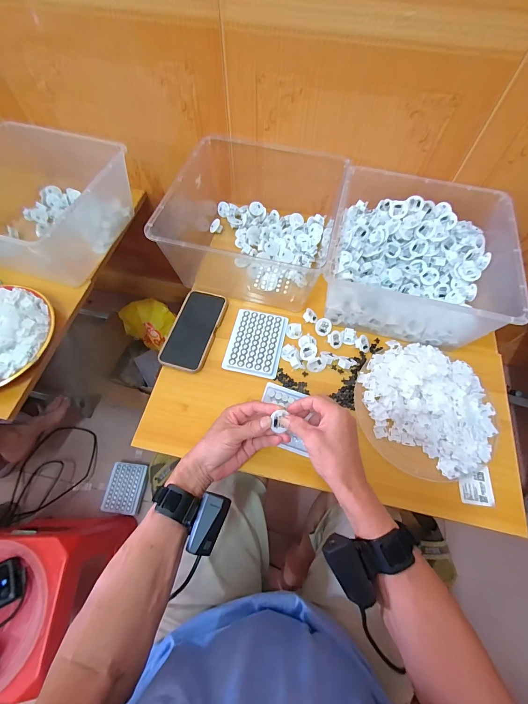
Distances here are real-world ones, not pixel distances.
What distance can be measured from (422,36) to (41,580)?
1026mm

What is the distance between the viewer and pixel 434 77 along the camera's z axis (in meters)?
0.448

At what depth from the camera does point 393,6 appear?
39.9cm

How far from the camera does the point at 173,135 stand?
23.27 inches

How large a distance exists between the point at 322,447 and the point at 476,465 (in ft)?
0.877

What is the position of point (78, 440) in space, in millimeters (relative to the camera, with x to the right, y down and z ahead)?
(-542, 259, 887)

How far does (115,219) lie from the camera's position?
64.0cm

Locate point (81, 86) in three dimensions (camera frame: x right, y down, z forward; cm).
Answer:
(-32.7, -47.6, 54.5)

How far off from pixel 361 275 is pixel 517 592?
947 mm

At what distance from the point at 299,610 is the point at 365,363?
0.378 meters

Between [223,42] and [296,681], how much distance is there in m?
0.792

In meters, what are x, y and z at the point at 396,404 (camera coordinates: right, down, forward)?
(0.214, 0.084, 0.490)

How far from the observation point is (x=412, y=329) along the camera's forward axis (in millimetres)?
527

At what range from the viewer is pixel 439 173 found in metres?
0.560

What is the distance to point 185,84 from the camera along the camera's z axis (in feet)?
1.673

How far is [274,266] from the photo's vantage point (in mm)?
603

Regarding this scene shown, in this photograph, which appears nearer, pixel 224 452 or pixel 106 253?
pixel 224 452

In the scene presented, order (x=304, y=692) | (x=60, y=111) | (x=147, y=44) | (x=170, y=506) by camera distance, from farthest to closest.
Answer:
(x=60, y=111) → (x=147, y=44) → (x=170, y=506) → (x=304, y=692)

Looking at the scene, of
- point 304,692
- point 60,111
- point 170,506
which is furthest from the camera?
point 60,111

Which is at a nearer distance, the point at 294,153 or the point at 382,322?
the point at 382,322

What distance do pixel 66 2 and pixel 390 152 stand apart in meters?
0.545

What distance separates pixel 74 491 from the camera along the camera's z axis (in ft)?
2.671

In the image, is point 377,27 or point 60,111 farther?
point 60,111
